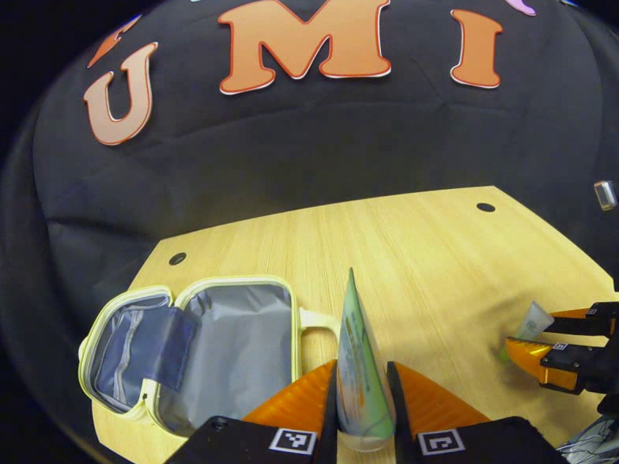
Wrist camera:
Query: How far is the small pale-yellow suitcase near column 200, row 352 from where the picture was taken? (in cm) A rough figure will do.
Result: 35
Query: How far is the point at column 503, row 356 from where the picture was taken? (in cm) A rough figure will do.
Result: 24
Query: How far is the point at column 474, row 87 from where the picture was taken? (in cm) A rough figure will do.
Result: 46
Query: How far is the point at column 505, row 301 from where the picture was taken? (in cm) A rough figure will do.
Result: 32
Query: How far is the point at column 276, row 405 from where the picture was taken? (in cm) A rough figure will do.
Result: 8
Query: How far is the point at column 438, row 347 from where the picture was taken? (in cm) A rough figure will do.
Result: 29
